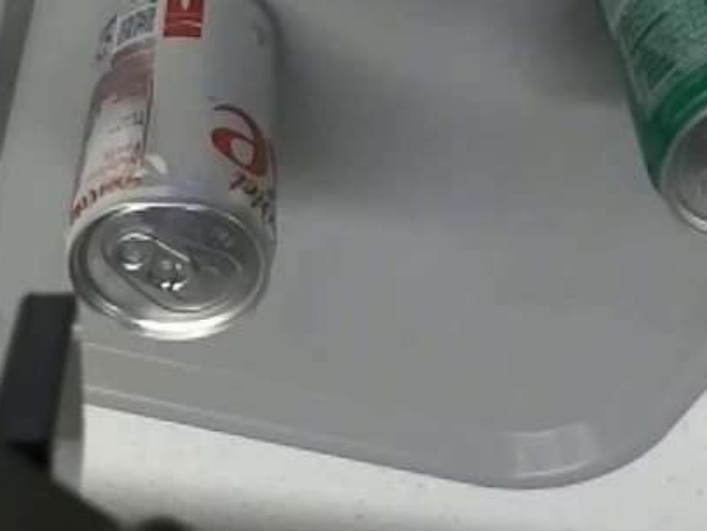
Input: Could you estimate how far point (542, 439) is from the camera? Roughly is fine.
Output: Approx. 56 cm.
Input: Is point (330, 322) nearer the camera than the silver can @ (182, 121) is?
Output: No.
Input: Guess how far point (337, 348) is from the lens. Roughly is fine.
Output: Approx. 52 cm.
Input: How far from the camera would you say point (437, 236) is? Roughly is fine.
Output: Approx. 47 cm.
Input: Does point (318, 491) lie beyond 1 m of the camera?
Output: No.
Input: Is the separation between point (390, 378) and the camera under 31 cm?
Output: No.
